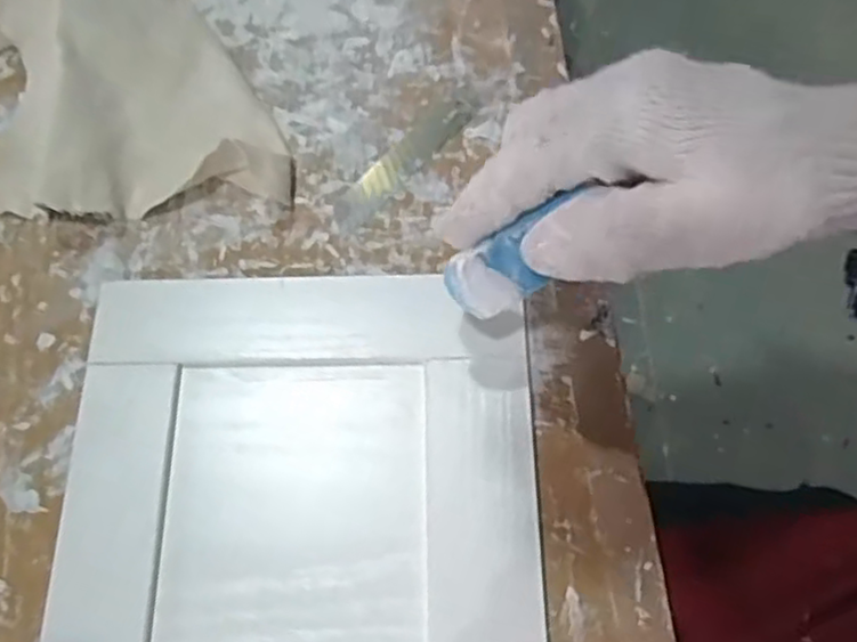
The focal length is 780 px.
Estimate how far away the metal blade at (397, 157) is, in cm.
36.2
